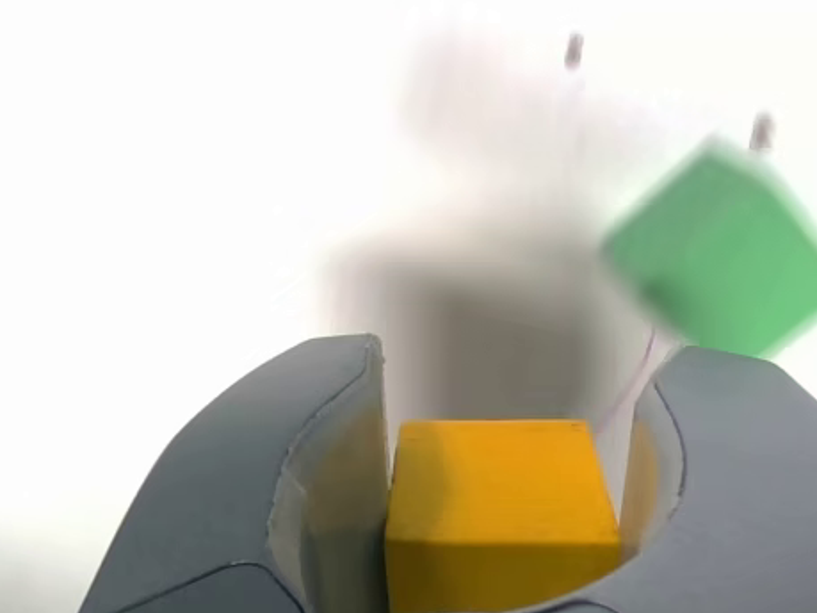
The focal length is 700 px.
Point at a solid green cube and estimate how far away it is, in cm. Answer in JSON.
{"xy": [719, 252], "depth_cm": 16.6}
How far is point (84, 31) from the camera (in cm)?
18.7
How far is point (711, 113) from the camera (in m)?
0.188
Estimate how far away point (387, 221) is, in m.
0.208
